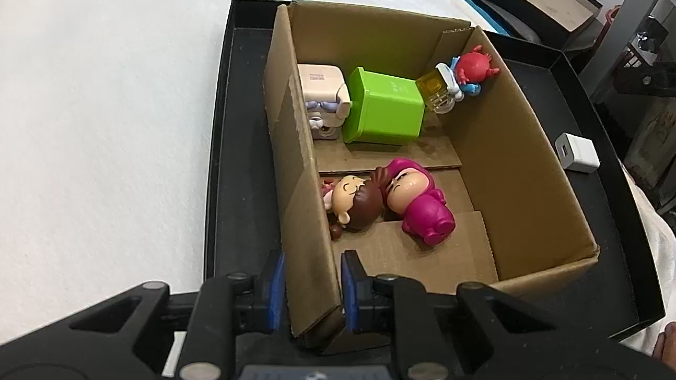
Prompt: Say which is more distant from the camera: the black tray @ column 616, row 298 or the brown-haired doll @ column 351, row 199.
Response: black tray

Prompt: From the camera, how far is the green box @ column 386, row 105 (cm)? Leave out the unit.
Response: 26.9

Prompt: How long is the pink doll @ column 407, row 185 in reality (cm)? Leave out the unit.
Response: 6.3

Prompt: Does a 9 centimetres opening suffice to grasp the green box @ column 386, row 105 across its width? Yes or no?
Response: Yes.

